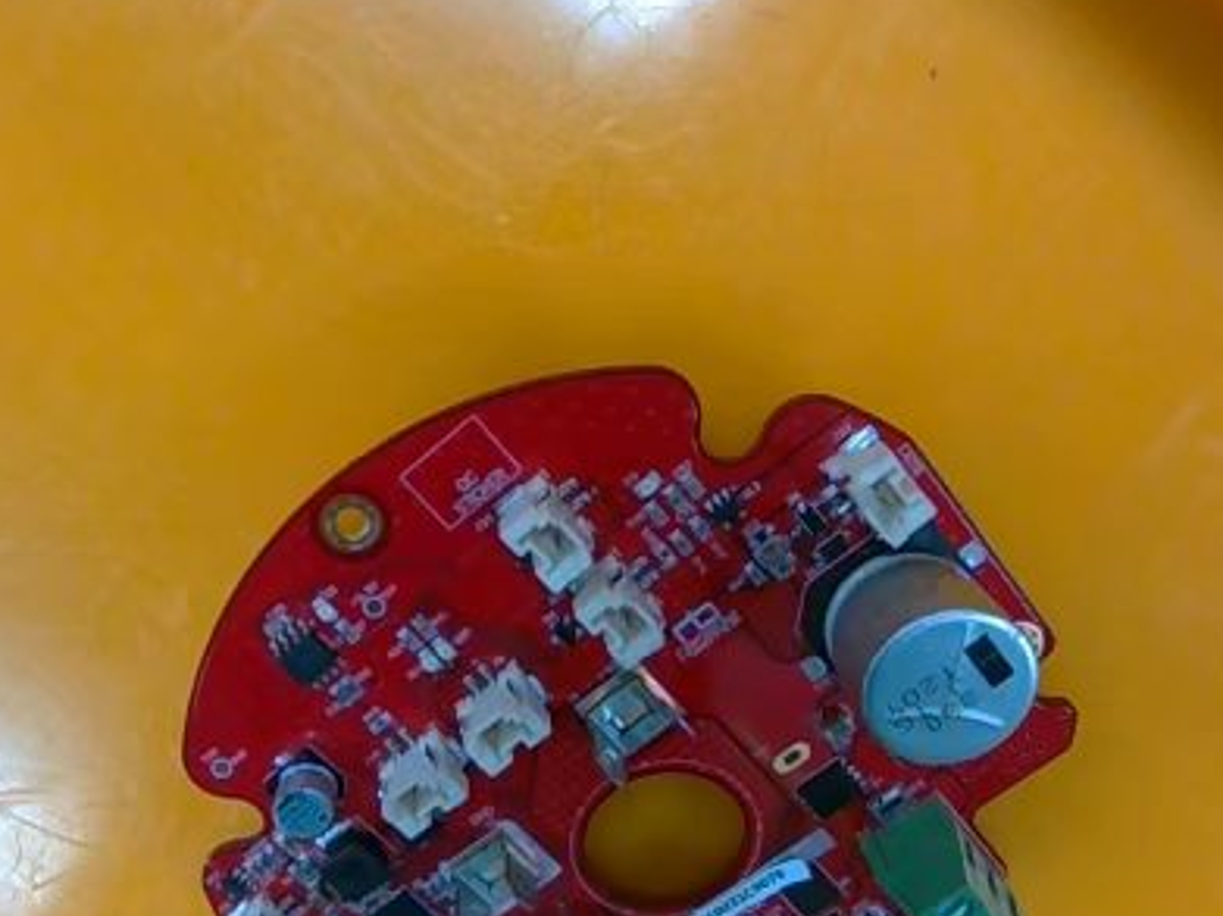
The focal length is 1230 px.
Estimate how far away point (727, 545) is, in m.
0.121
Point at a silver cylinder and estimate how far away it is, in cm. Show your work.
Location: (927, 661)
Edge pixels: (848, 577), (1000, 739)
Span in pixels = sqrt((1000 - 848)^2 + (739 - 577)^2) = 222 px
Actual span ≈ 2.0 cm
Depth = focal length * actual span / span in pixels = 1230 * 2.0 / 222 = 11.1 cm
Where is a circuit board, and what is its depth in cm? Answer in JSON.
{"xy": [426, 708], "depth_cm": 12.7}
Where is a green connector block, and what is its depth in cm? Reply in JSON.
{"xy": [927, 861], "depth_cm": 12.9}
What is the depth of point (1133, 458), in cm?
12.7
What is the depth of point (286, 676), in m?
0.126
